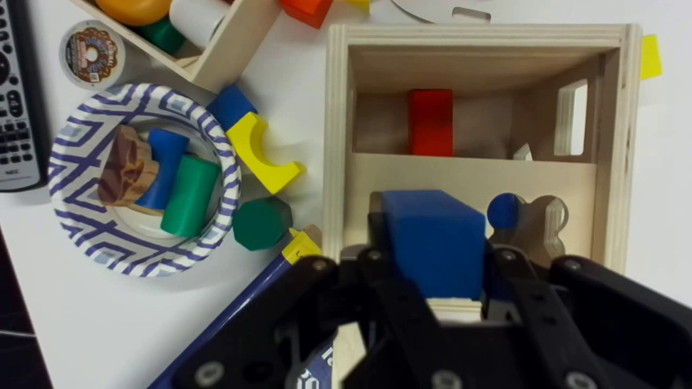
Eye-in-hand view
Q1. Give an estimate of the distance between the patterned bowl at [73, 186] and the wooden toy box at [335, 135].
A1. My estimate is 0.248 m.

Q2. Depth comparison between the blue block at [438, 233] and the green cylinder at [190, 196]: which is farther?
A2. The green cylinder is deeper.

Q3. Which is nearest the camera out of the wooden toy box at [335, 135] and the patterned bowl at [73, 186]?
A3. The wooden toy box is closer.

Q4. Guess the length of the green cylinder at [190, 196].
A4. About 0.060 m, I think.

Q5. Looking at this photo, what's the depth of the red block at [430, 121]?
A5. Around 0.271 m.

